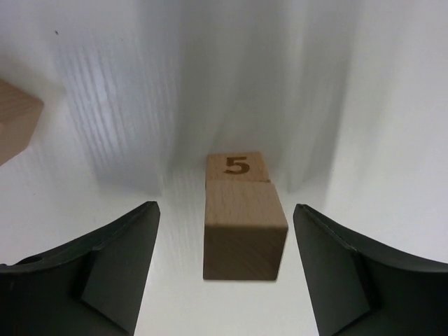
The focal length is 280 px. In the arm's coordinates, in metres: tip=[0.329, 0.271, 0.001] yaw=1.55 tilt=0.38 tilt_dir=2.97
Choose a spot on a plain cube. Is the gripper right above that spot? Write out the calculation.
Plain cube: pixel (245, 234)
Going straight down, the gripper lands at: (223, 211)
Gap right in the picture ≈ 0.006 m
Gap up in the picture ≈ 0.021 m, ignoring height (the point only appears below the landing spot because of the viewpoint)
Picture right, in the arm's axes = (cos(yaw), sin(yaw)) = (cos(1.55), sin(1.55)) = (0.021, 1.000)
Picture up, in the arm's axes = (-sin(yaw), cos(yaw)) = (-1.000, 0.021)
Move = gap right × picture right + gap up × picture up = 0.006 × (0.021, 1.000) + 0.021 × (-1.000, 0.021) = (-0.021, 0.006) m
Target = tip + move = (0.329, 0.271) + (-0.021, 0.006) = (0.308, 0.277) m
Distance to move = √((-0.021)² + 0.006²) = 0.022 m
Lined up (within 0.02 m)? 0.022 ≥ 0.02, so no
